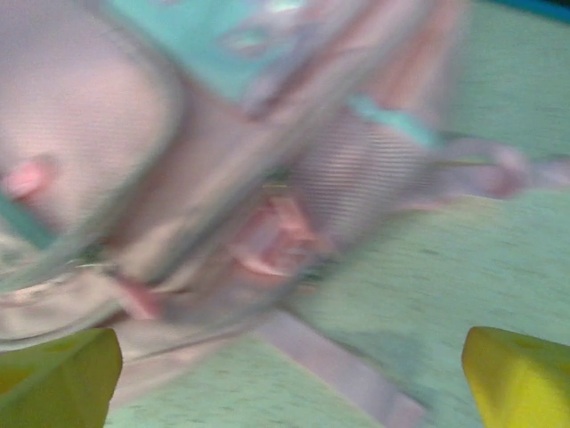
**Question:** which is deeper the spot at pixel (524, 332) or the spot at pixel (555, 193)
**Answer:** The spot at pixel (555, 193).

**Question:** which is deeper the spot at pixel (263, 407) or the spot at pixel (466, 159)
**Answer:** The spot at pixel (466, 159).

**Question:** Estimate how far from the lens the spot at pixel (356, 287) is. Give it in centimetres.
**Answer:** 25.1 cm.

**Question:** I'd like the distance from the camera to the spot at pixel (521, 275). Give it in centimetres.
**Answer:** 25.5 cm.

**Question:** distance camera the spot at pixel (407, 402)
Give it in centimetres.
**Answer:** 22.5 cm.

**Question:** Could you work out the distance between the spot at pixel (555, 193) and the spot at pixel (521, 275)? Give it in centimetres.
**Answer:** 8.1 cm.

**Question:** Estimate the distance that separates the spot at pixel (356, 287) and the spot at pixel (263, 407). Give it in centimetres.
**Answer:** 10.1 cm.

